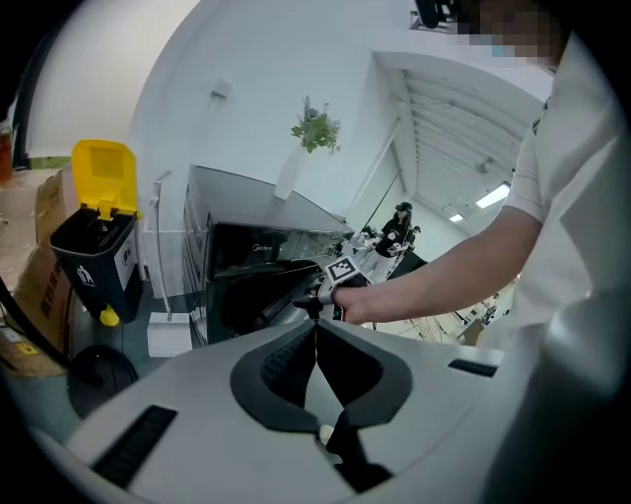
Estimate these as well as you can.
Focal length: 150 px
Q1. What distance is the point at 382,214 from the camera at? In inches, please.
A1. About 156.0 inches

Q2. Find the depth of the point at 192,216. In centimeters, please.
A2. About 34.2 centimeters

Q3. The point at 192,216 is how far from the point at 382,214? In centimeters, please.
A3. About 436.8 centimeters

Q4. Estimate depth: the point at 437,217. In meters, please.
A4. About 4.288 meters

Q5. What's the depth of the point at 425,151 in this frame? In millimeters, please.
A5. About 2138 millimeters

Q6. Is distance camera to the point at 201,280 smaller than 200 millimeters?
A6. No

